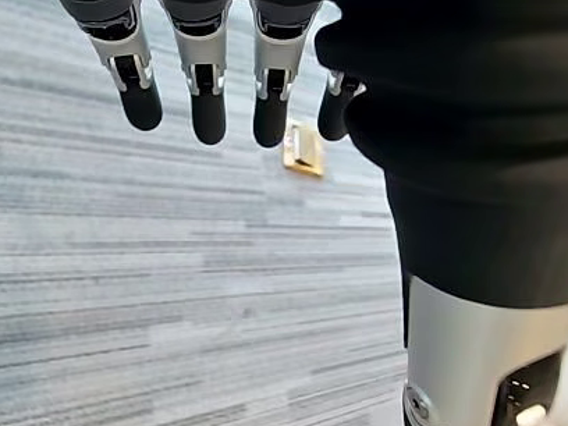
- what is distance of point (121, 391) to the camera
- 58.8 centimetres
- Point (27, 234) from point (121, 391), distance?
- 25.5 centimetres
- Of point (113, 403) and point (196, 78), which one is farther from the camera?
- Point (113, 403)
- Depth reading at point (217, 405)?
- 68.1 centimetres
